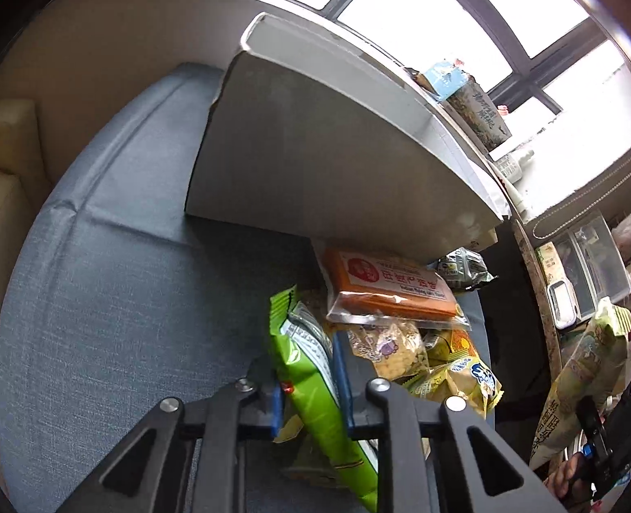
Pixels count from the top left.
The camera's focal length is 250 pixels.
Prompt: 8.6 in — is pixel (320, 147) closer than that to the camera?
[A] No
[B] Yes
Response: B

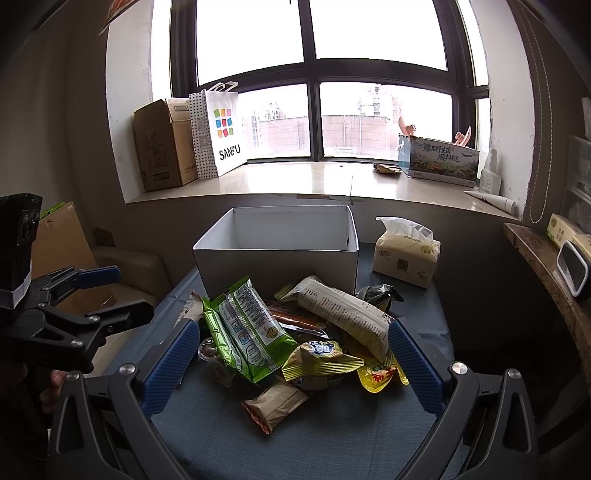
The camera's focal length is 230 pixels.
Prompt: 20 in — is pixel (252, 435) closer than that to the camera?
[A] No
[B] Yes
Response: B

